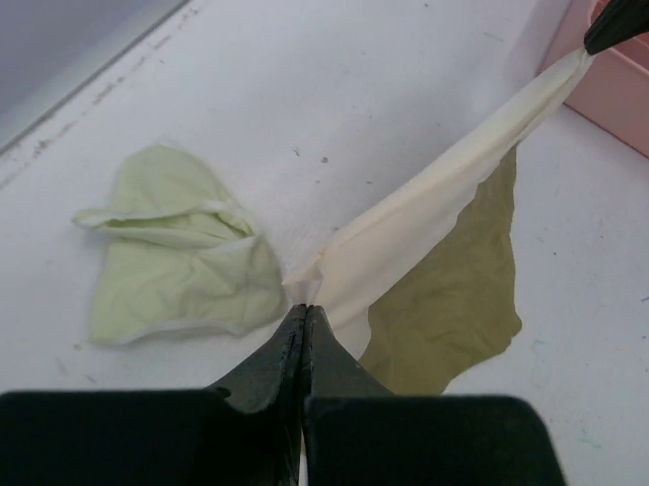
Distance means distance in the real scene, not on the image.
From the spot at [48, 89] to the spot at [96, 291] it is 19 cm.
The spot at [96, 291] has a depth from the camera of 29 cm.
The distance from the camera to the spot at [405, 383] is 33 cm.
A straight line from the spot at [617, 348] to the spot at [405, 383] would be 22 cm long.
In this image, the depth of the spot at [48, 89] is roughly 34 cm.
